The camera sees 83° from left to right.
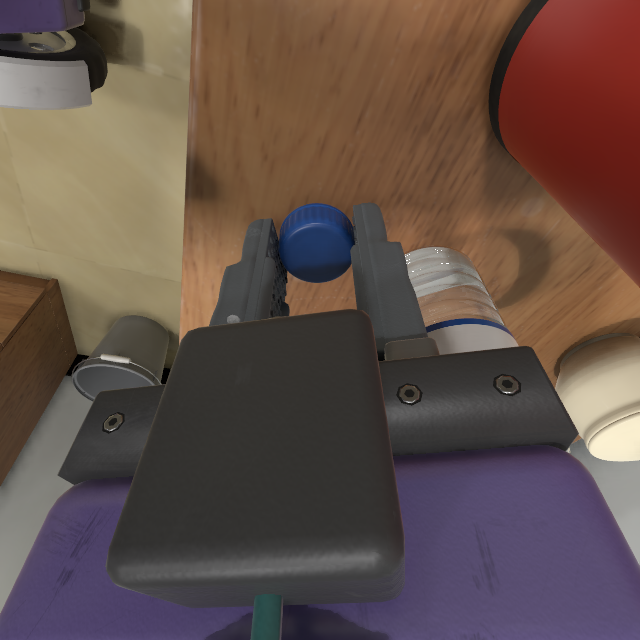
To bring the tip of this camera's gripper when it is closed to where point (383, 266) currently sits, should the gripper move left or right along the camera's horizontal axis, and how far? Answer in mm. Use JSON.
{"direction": "right", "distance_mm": 21}

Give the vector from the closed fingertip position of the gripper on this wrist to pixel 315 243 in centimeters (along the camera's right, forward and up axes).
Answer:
(-0.1, -1.4, -0.4)

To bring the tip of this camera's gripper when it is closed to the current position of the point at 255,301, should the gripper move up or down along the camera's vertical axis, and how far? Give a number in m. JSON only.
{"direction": "down", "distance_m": 0.028}

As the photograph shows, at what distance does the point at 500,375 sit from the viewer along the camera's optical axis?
0.068 meters

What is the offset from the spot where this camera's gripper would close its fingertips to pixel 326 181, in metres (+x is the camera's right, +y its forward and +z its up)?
(0.004, 0.029, 0.036)

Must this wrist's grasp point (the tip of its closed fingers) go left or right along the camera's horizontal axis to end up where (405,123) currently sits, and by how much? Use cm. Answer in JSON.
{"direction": "right", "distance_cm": 4.0}

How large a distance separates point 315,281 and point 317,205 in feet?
0.102

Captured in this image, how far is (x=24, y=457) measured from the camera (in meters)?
1.229

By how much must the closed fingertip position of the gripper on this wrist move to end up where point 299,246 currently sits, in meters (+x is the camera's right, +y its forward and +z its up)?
(-0.007, -0.013, -0.005)

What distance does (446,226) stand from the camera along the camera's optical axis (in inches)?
7.98

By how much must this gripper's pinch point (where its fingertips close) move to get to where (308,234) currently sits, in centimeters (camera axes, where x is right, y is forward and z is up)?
(-0.3, -1.7, -0.2)

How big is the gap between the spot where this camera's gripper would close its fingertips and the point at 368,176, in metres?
0.053

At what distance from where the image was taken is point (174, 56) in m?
0.799

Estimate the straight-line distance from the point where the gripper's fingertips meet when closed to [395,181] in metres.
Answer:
0.061

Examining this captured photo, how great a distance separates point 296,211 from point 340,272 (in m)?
0.030

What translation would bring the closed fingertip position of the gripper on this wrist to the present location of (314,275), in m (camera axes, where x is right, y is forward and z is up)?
(-0.001, -0.003, -0.015)

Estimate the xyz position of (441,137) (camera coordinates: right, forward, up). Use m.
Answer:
(0.057, 0.169, 0.085)

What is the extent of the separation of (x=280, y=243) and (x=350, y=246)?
2.7 cm

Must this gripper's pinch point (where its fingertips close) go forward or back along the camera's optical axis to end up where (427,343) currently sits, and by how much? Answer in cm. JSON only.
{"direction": "back", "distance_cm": 6.8}

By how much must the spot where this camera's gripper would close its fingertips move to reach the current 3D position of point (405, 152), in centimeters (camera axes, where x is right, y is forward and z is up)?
(4.2, 1.9, 4.6)
